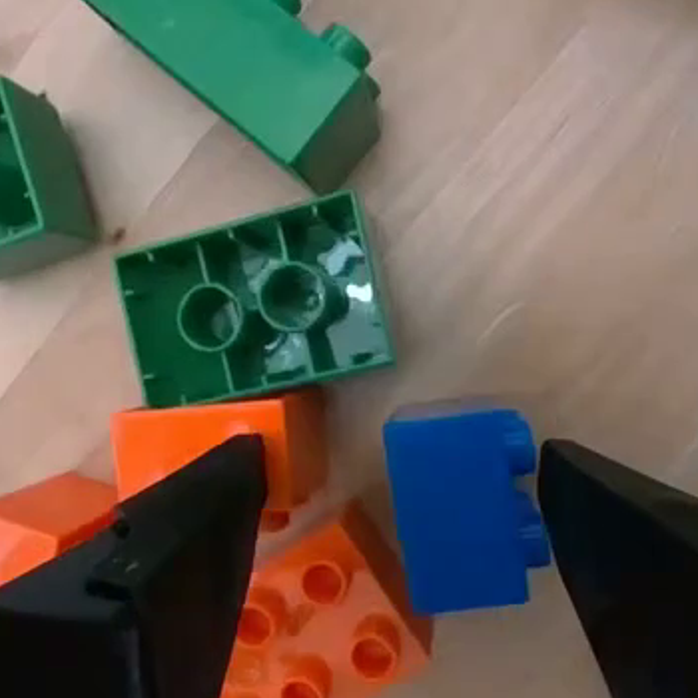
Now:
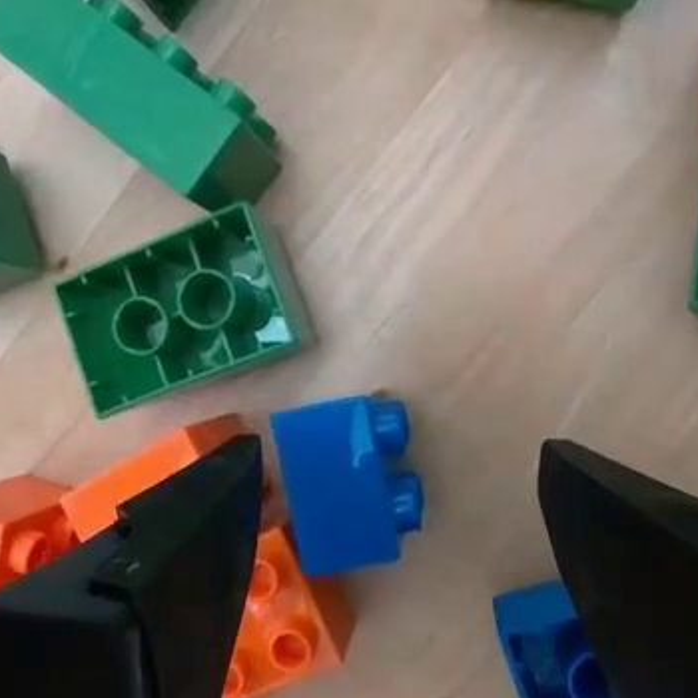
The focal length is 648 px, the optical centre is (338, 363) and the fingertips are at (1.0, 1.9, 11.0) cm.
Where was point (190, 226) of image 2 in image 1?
[283, 210]
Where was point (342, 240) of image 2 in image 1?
[448, 219]
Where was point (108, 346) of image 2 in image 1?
[170, 335]
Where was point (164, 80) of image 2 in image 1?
[268, 23]
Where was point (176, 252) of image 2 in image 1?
[260, 235]
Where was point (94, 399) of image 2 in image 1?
[148, 395]
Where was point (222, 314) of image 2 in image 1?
[308, 315]
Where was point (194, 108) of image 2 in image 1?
[303, 58]
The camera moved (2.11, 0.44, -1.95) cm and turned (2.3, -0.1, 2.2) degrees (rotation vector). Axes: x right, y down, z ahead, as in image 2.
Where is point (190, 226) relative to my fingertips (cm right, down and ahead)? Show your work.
Match in image 1: (283, 210)
Lens distortion: small
Without the rotation = (283, 210) rotated by (-2.3, 0.1, -2.2) degrees = (279, 239)
Shift in x = 279 − 190 = 89 px
Pixels from centre = 279 − 338 = -59 px
Depth = (focal length × move right − pixels from centre × move ahead) ÷ shift = (648 × 2.11 − (-59) × (-1.95)) ÷ 89 = (1367.28 − 115.05) ÷ 89 = 1252.23 ÷ 89 = 14.1 cm
Right of the camera = (x − centre x) × depth ÷ focal length = (190 − 338) × 14.1 ÷ 648 = -3.2 cm
Down from the camera = (y − centre y) × depth ÷ focal length = (226 − 363) × 14.1 ÷ 648 = -3.0 cm
Offset = (right, down, depth) − fingertips = (-3.2, -3.0, 14.1) − (1.0, 1.9, 11.0) = (-4.2, -4.9, 3.1) cm
Between the fingers? no
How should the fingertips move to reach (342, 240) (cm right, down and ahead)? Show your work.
Match in image 1: (448, 219)
Lens distortion: small
Without the rotation = (448, 219) rotated by (-2.3, 0.1, -2.2) degrees = (443, 242)
Shift in x = 443 − 342 = 101 px
Pixels from centre = 443 − 338 = 105 px
Depth = (focal length × move right − pixels from centre × move ahead) ÷ shift = (648 × 2.11 − 105 × (-1.95)) ÷ 101 = (1367.28 − (-204.75)) ÷ 101 = 1572.03 ÷ 101 = 15.6 cm
Right of the camera = (x − centre x) × depth ÷ focal length = (342 − 338) × 15.6 ÷ 648 = 0.1 cm
Down from the camera = (y − centre y) × depth ÷ focal length = (240 − 363) × 15.6 ÷ 648 = -3.0 cm
Offset = (right, down, depth) − fingertips = (0.1, -3.0, 15.6) − (1.0, 1.9, 11.0) = (-0.9, -4.9, 4.6) cm
Between the fingers? no
